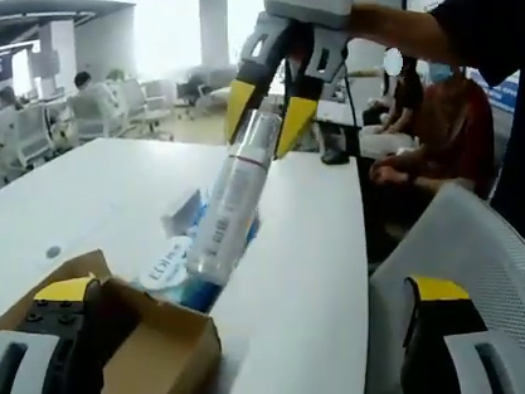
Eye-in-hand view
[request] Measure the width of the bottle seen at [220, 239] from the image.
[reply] About 2.9cm
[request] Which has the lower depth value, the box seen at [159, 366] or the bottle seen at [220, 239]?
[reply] The bottle
